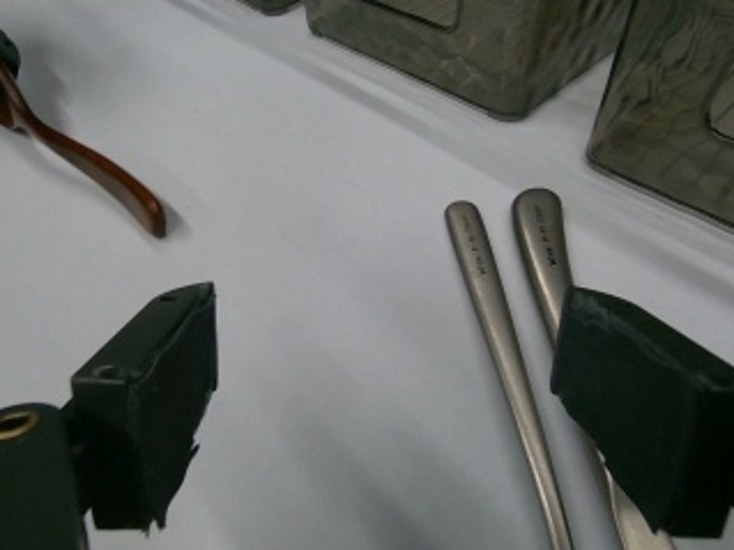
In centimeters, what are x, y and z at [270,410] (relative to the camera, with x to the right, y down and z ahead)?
(-2.9, 4.1, 14.9)

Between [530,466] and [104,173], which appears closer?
[530,466]

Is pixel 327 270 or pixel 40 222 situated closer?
pixel 327 270

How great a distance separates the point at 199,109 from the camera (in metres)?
0.255

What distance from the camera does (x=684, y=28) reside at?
6.14 inches

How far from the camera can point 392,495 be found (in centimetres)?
13.2

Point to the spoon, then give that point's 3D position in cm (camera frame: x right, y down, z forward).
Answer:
(95,169), at (-11.9, -4.6, 21.1)

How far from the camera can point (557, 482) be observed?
0.131m

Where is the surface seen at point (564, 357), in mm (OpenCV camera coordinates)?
(37, 16, 97)

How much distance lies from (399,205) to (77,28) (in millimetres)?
289

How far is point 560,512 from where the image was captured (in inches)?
4.99

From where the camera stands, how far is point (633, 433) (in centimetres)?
7.9

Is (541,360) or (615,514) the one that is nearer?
(615,514)

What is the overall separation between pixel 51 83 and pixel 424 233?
0.252m

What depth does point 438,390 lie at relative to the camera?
0.150m

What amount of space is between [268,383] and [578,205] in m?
0.130

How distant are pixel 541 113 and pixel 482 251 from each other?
8.9 cm

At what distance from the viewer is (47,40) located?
324mm
